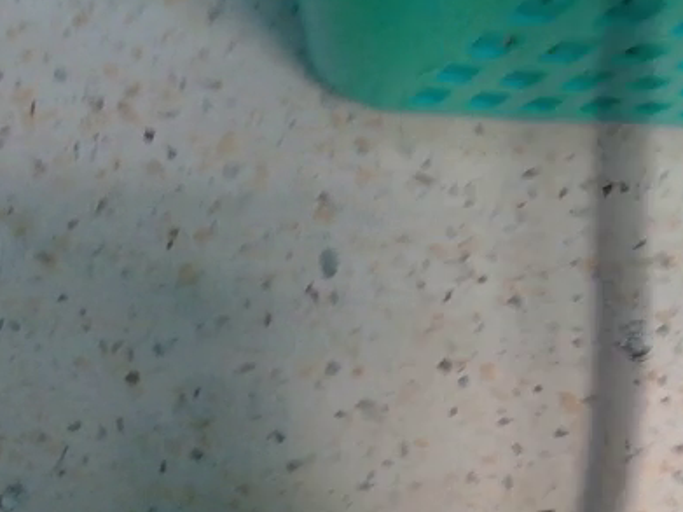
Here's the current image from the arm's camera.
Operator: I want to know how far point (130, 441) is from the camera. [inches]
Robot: About 4.5 in from the camera.
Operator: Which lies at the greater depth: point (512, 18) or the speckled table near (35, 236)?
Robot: The speckled table near (35, 236) is farther.
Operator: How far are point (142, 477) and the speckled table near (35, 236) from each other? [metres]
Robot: About 0.047 m apart.
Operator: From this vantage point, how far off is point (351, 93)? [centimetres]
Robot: Maybe 12.8 cm.
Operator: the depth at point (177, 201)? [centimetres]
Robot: 12.7 cm or so.
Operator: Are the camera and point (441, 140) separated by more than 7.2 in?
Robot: No
